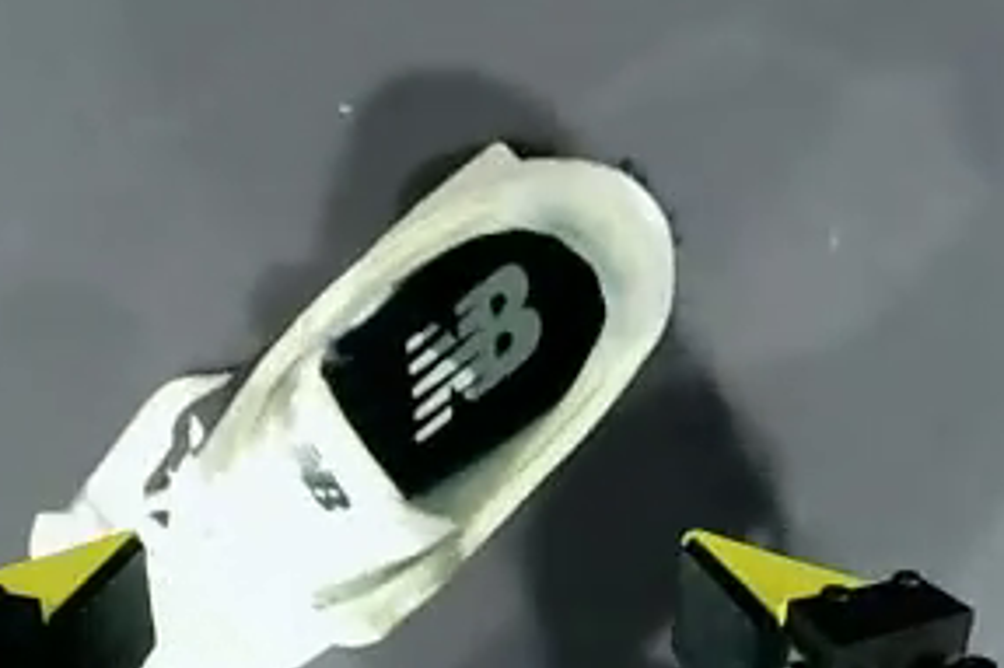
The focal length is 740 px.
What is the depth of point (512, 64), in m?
0.27
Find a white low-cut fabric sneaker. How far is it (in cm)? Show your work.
Position in the image: (302, 491)
Opposite edges: (287, 330), (458, 564)
Apparent size = √((458 - 287)² + (564 - 330)²) = 290 px
True size ≈ 7.6 cm
Depth = focal length · true size / apparent size = 740 · 7.6 / 290 = 19.4 cm
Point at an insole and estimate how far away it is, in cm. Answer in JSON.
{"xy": [474, 351], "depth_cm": 23.3}
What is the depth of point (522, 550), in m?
0.27
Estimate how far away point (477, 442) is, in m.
0.23
